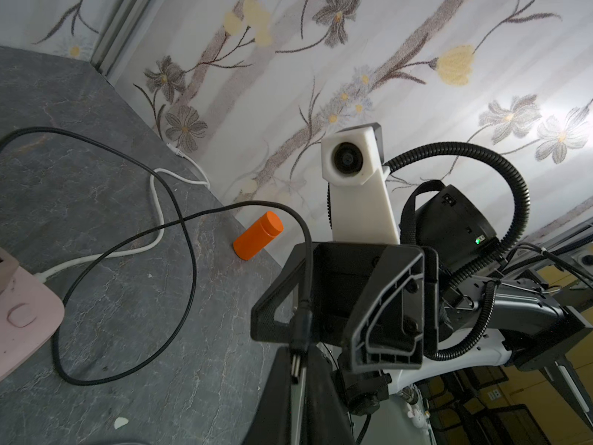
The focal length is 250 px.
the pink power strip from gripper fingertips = 26.8 centimetres.
